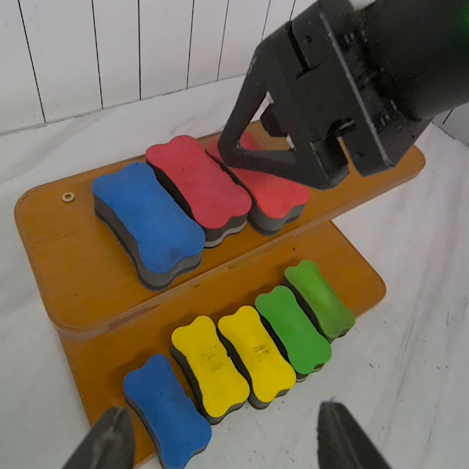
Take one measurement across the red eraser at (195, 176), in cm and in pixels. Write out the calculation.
True size ≈ 6.9 cm
Edges: (170, 141), (236, 232)
Size in pixels = √((236 - 170)² + (232 - 141)²) = 112 px
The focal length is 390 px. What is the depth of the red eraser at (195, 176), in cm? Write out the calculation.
Distance = focal length × true size / size in pixels = 390 × 6.9 / 112 = 24.0 cm
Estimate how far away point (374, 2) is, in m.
0.15
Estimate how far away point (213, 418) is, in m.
0.28
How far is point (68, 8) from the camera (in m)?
0.43
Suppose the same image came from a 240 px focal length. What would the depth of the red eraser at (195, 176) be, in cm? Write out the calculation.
Distance = focal length × true size / size in pixels = 240 × 6.9 / 112 = 14.8 cm
